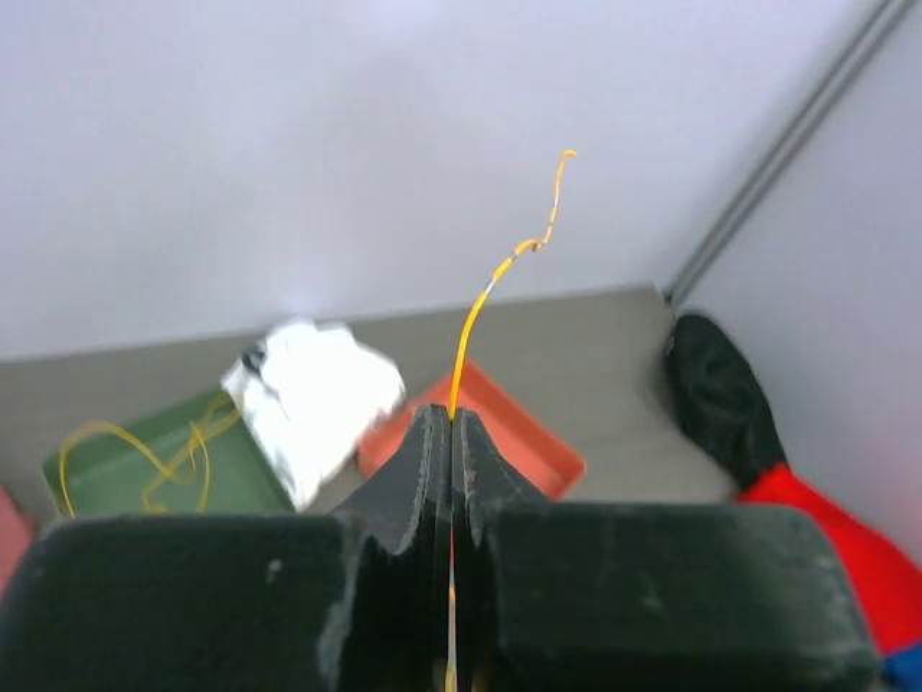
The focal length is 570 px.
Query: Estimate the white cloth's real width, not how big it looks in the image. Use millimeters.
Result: 145 mm
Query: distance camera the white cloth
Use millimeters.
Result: 638 mm
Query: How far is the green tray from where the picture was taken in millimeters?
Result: 593 mm
